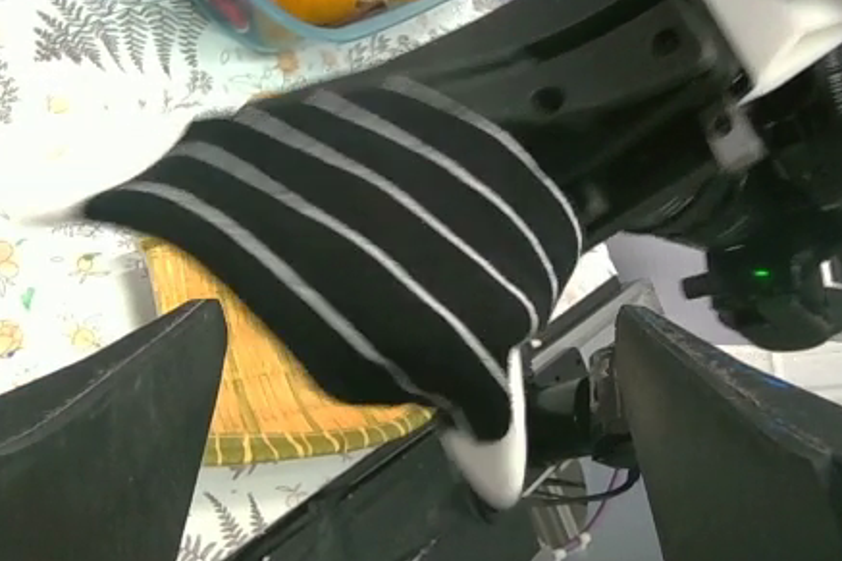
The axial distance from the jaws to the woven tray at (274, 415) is 11.4 cm.
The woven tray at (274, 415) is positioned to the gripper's left.
